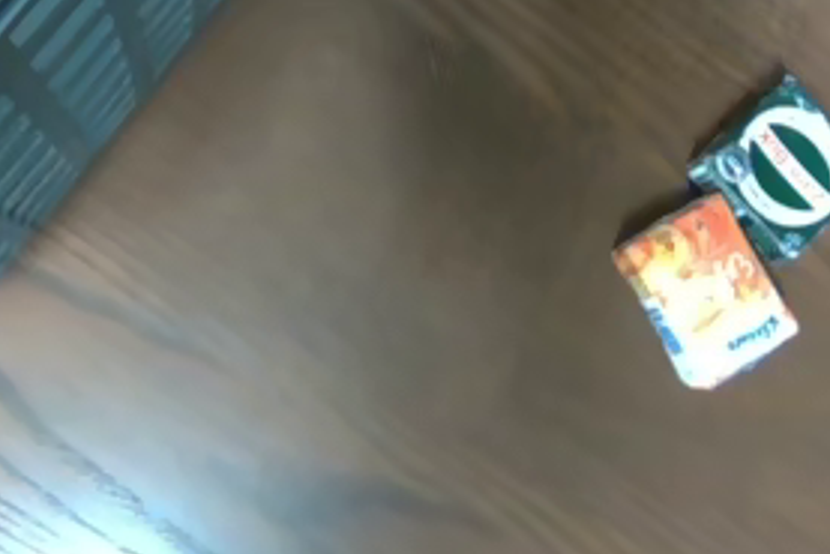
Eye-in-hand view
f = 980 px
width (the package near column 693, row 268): 5.4 centimeters.
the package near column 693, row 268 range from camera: 42.8 centimeters.
